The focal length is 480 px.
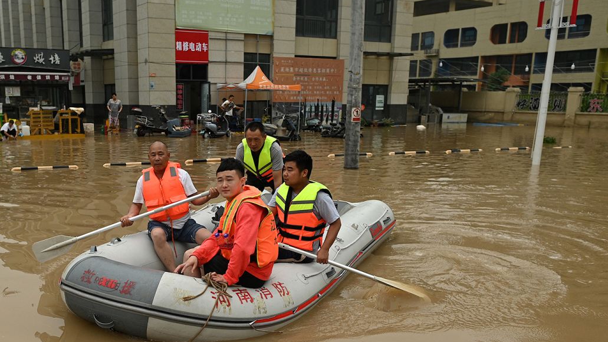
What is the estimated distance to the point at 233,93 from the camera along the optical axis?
19.9 metres

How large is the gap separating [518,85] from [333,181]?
36.9 meters

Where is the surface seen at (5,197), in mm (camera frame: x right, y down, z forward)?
(-4560, 409, 7276)

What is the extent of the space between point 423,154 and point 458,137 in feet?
22.0

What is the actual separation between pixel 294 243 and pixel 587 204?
582cm

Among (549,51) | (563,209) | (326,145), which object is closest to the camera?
(563,209)

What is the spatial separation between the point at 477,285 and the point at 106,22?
830 inches

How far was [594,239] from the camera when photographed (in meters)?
6.02

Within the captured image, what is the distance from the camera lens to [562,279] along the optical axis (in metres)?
4.81

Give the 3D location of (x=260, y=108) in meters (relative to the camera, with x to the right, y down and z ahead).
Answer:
(-1.91, -2.73, 21.01)

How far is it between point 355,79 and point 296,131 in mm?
6913

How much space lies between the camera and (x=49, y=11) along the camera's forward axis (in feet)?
86.1

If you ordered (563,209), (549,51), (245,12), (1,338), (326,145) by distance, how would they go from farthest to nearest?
(245,12) > (326,145) > (549,51) > (563,209) > (1,338)

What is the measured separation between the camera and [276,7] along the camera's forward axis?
20.2m

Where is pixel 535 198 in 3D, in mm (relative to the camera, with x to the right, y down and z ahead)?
(3906, 462, 8170)

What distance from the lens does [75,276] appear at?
139 inches

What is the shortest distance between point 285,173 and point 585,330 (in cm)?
266

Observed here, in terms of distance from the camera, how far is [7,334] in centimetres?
348

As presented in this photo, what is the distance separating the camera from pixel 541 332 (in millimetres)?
3785

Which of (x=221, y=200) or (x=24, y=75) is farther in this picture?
(x=24, y=75)

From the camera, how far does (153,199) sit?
4409 mm

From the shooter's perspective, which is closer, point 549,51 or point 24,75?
point 549,51

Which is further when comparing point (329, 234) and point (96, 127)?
point (96, 127)
